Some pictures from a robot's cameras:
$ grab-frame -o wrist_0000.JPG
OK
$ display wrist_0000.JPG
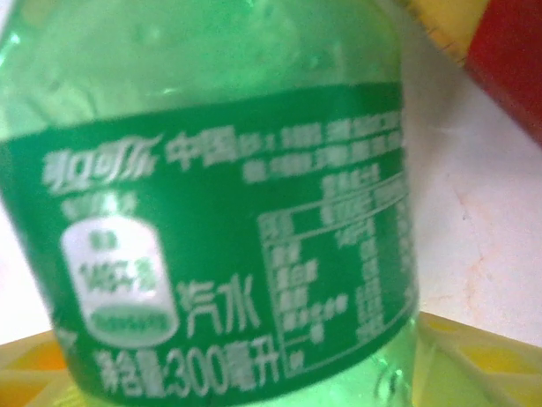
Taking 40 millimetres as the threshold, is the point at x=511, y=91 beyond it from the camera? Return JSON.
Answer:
{"value": true}
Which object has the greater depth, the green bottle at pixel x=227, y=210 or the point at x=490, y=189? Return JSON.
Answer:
{"value": "point at x=490, y=189"}
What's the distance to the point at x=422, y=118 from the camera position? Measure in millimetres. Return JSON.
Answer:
{"value_mm": 84}
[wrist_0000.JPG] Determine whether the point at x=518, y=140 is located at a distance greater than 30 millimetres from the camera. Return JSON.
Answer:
{"value": true}
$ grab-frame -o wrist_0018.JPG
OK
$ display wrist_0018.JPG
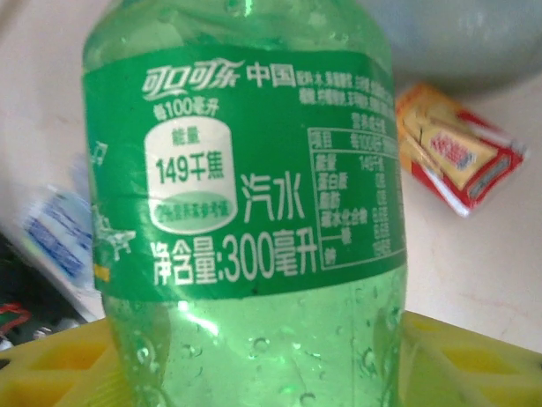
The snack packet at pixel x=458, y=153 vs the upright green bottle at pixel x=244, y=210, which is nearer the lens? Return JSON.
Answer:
{"value": "upright green bottle"}
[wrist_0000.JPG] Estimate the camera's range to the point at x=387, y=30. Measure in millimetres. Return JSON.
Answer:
{"value_mm": 76}
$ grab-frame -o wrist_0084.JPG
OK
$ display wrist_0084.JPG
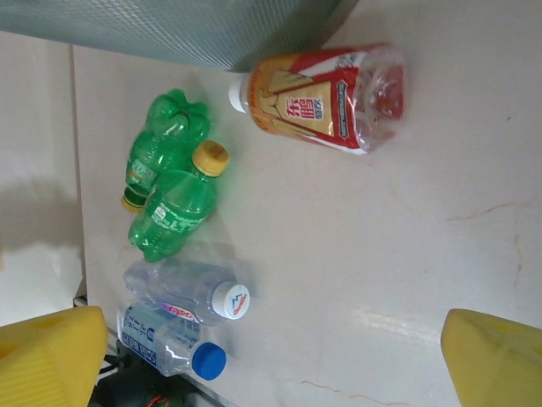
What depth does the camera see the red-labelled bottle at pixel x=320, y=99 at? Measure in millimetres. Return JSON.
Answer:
{"value_mm": 198}
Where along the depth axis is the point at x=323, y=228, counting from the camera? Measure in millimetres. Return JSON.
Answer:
{"value_mm": 276}
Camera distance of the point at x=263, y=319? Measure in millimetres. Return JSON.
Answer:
{"value_mm": 329}
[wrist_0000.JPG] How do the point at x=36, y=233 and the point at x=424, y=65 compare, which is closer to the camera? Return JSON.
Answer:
{"value": "point at x=36, y=233"}
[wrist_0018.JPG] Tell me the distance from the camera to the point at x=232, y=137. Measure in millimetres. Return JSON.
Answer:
{"value_mm": 58}
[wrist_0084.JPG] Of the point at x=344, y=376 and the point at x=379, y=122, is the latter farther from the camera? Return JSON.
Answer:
{"value": false}
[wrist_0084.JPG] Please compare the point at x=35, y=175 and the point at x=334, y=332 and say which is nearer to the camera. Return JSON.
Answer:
{"value": "point at x=334, y=332"}
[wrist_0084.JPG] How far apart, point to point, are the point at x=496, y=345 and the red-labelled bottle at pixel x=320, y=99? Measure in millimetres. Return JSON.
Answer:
{"value_mm": 155}
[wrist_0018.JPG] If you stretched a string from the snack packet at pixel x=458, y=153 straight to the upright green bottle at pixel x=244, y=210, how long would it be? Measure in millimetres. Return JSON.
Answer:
{"value_mm": 215}
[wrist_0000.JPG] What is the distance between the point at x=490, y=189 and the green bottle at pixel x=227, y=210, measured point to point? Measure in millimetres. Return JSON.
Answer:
{"value_mm": 72}
